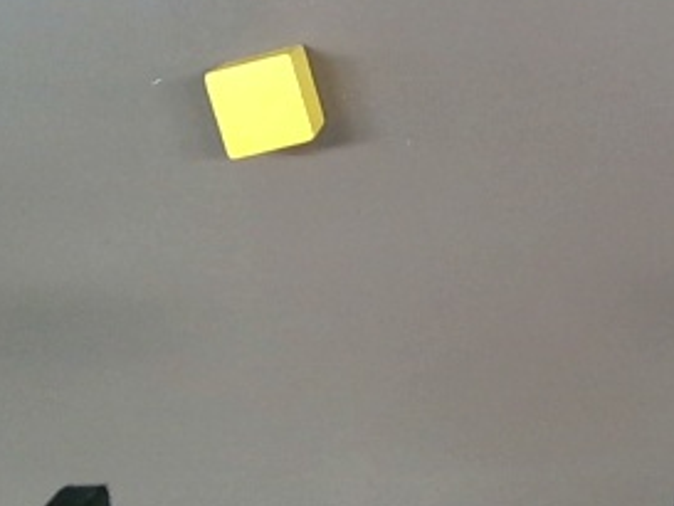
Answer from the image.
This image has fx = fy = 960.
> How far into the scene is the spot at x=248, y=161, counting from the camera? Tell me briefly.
Roughly 23.1 inches.
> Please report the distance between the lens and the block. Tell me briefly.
20.5 inches from the camera.
